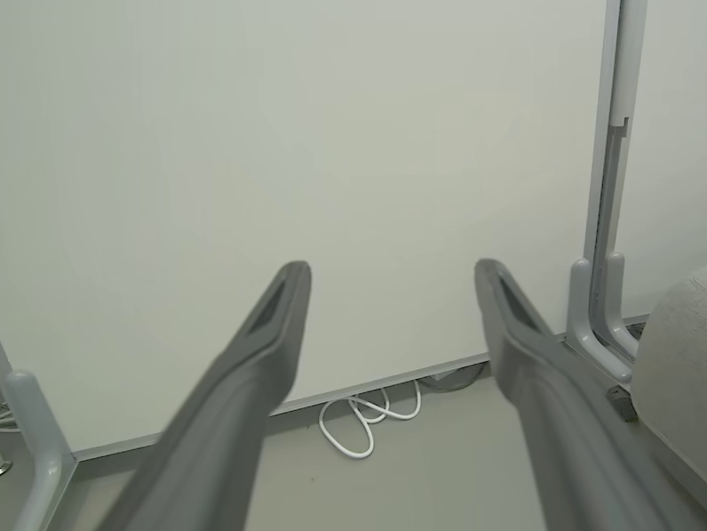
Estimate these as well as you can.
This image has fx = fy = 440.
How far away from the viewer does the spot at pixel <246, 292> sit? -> 0.700 meters.
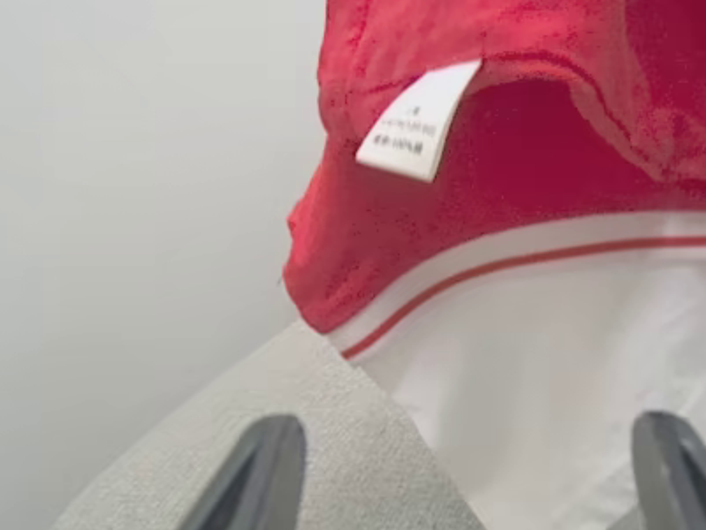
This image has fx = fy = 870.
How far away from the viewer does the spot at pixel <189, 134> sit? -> 0.945 meters.
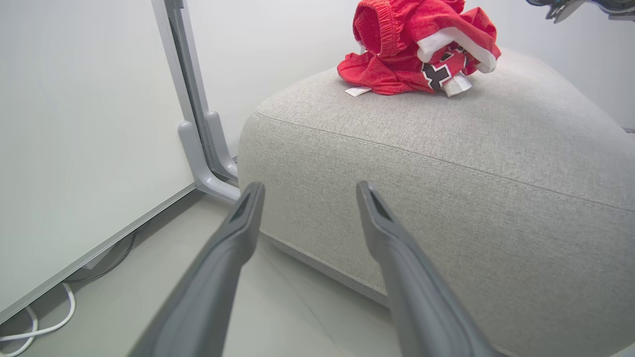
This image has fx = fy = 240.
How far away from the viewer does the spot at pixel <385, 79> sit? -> 0.334 meters.
